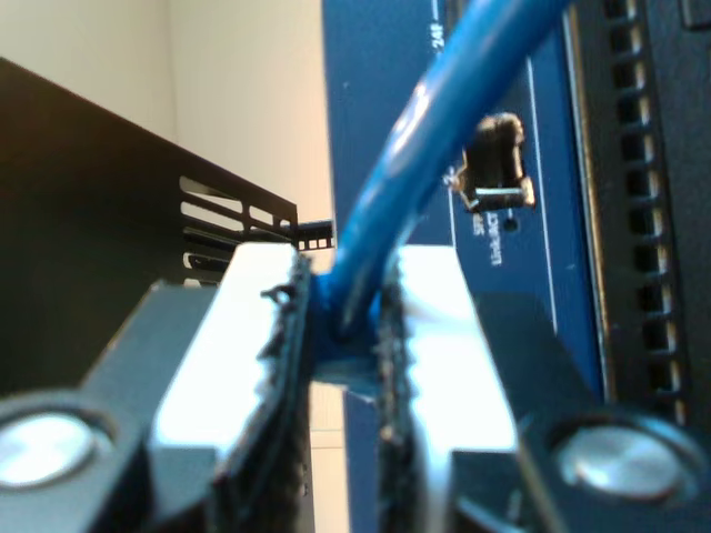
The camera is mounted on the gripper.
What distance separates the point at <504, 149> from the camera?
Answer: It's 12.2 centimetres away.
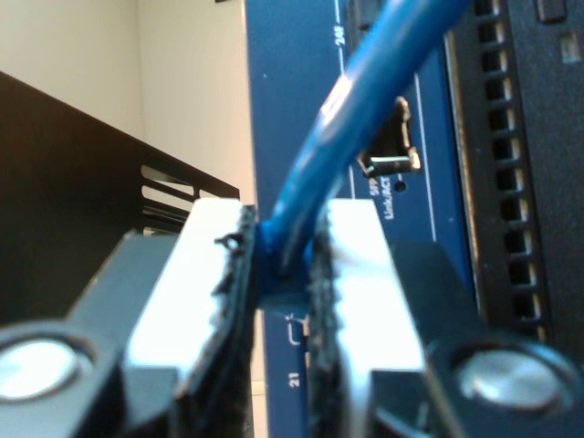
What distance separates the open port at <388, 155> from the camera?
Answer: It's 12.0 centimetres away.
